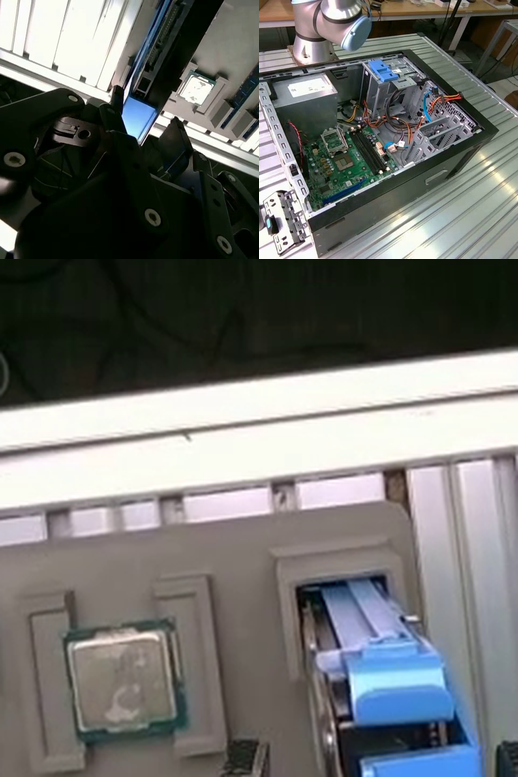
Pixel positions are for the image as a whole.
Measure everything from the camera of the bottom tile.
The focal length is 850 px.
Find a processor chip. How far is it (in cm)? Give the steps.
Location: (125, 681)
Opposite edges: (70, 686), (179, 675)
Apparent size = √((179 − 70)² + (686 − 675)²) = 110 px
Physical size ≈ 3.6 cm
Depth = focal length × physical size / apparent size = 850 × 3.6 / 110 = 27.8 cm
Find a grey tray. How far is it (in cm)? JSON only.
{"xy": [16, 598], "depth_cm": 28.6}
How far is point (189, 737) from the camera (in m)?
0.28
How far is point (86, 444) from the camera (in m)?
0.30
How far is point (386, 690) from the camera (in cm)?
15.3
